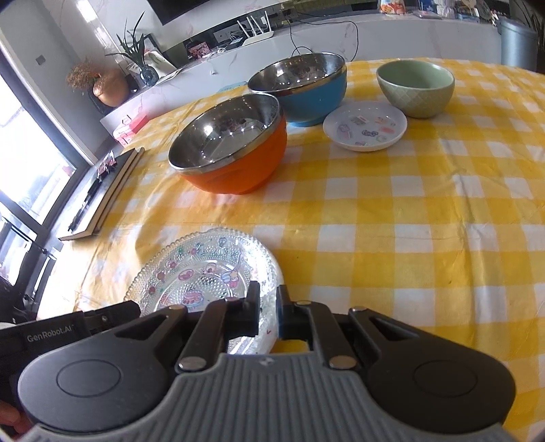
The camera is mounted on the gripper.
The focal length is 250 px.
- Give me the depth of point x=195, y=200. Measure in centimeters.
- About 30.1 centimeters
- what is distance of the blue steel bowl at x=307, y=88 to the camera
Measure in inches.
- About 9.5 inches
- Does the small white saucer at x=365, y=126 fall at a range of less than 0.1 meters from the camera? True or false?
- False
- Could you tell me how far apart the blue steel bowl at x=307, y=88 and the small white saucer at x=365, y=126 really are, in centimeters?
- About 8.2 centimeters
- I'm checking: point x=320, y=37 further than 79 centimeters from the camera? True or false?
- True
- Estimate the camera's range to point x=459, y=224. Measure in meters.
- About 0.167 meters
